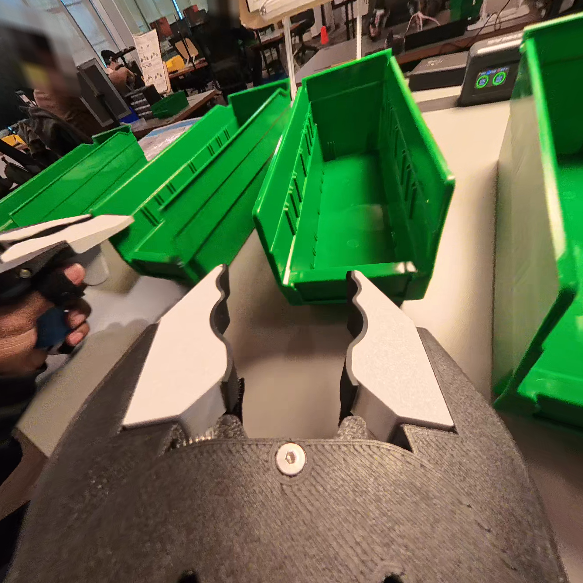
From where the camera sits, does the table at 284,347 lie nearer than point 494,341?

No.

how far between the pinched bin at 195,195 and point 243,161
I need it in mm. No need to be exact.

86mm.

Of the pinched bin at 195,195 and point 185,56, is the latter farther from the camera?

Yes.

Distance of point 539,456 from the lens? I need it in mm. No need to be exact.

124mm.

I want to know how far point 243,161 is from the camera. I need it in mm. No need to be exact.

279mm.

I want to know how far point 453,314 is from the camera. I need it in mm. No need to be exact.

180mm.

